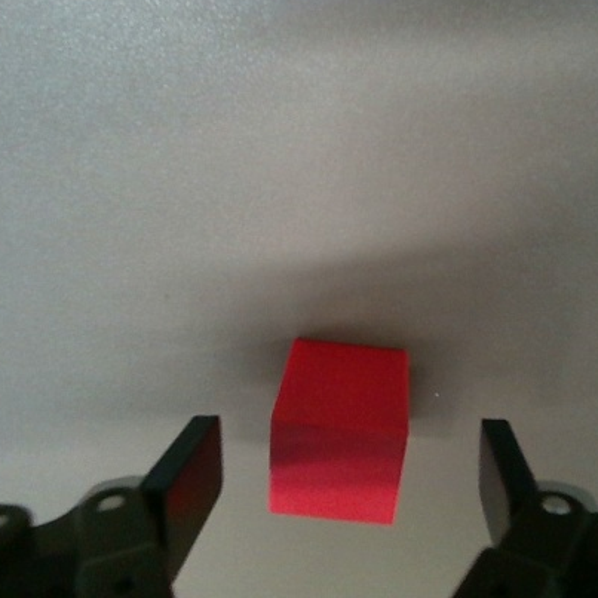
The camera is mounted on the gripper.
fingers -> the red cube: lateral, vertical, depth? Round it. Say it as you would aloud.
Left: zero centimetres, then up: two centimetres, then back: two centimetres.

